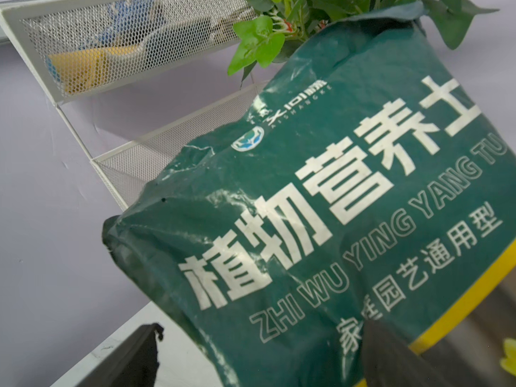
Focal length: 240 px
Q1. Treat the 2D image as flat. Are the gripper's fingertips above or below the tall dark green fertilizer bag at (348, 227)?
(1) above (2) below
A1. 2

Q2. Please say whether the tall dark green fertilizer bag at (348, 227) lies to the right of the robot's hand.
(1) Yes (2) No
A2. 1

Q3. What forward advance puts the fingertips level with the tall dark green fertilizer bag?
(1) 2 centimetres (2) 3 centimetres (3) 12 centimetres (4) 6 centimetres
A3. 1

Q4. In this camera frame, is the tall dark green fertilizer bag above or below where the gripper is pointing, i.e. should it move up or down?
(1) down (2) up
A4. 2

